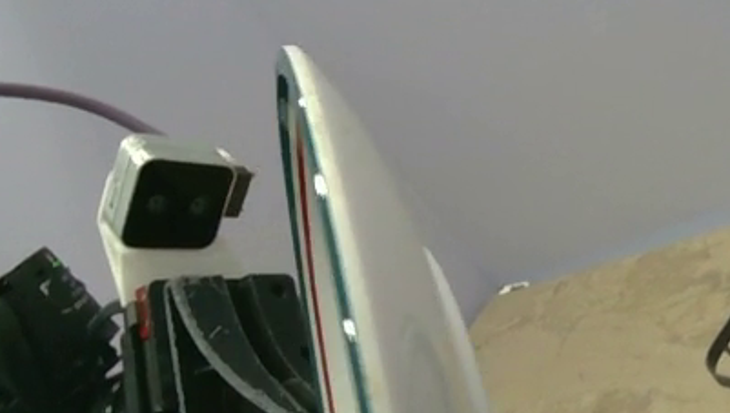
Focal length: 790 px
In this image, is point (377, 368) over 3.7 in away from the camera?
Yep.
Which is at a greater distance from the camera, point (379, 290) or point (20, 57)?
point (20, 57)
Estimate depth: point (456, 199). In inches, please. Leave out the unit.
39.9
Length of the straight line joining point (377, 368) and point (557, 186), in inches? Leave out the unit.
31.5
